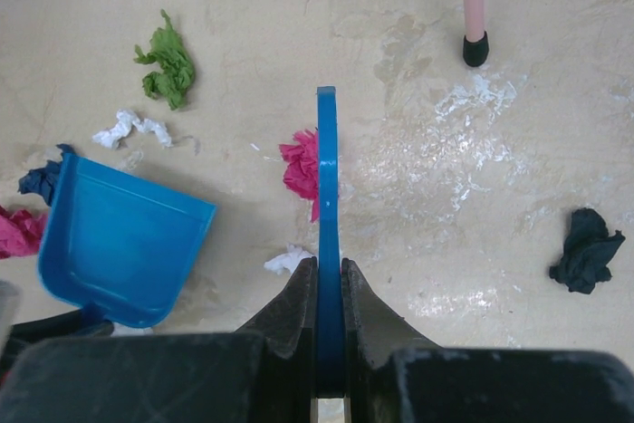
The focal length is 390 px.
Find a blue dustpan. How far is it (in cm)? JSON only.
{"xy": [125, 232], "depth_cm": 32.3}
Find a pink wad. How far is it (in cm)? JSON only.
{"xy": [5, 236], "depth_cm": 33.5}
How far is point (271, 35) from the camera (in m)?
0.338
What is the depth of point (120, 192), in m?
0.319
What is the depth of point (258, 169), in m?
0.348
